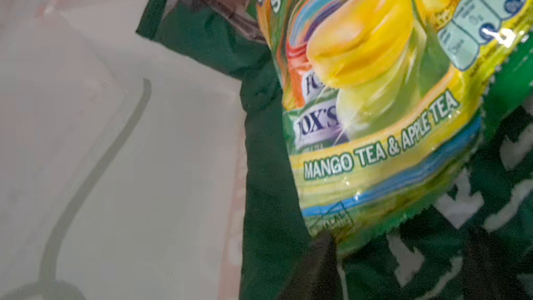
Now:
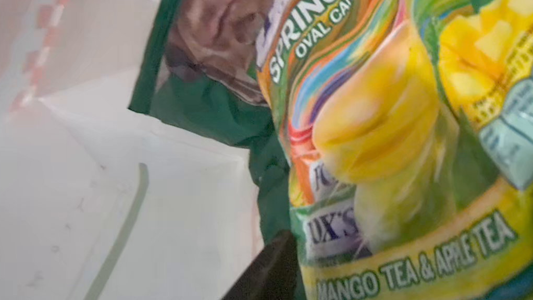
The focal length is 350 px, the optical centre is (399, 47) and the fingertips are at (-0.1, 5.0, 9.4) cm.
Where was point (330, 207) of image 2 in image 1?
[317, 105]
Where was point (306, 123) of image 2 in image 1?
[301, 42]
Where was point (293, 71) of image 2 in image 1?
[292, 1]
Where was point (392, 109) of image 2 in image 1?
[374, 30]
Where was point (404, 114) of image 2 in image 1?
[384, 33]
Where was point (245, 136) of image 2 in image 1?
[239, 66]
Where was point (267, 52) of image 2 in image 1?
out of view
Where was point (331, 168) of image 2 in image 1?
[320, 76]
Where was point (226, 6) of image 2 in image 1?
out of view
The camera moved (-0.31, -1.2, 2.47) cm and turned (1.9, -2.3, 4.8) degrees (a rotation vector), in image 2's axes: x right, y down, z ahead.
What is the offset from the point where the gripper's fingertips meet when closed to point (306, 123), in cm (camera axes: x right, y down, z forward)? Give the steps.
Same point in image 1: (301, 42)
Lens distortion: small, but non-square pixels can throw off triangulation
Estimated depth ≈ 10.4 cm
Right of the camera ≈ -2.8 cm
Down from the camera ≈ 2.1 cm
From the fingertips = (right, down, depth) − fingertips = (-2.8, 2.1, 10.4) − (-0.1, 5.0, 9.4) = (-2.7, -2.9, 1.0) cm
Would the fingertips close on that exact spot? no
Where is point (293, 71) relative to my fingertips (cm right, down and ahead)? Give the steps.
Same point in image 1: (292, 1)
Lens distortion: small, but non-square pixels can throw off triangulation
Estimated depth ≈ 11.7 cm
Right of the camera = (x − centre x) × depth / focal length = (293 − 399) × 11.7 / 350 = -3.5 cm
Down from the camera = (y − centre y) × depth / focal length = (71 − 47) × 11.7 / 350 = 0.8 cm
From the fingertips = (right, down, depth) − fingertips = (-3.5, 0.8, 11.7) − (-0.1, 5.0, 9.4) = (-3.4, -4.2, 2.3) cm
Would the fingertips close on that exact spot? no
